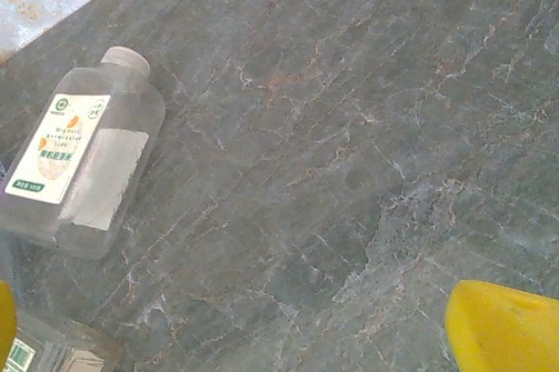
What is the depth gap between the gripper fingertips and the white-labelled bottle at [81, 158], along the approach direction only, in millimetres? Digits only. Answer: 192
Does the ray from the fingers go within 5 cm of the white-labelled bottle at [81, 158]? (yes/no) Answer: No.
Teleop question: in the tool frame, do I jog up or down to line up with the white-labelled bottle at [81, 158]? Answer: down
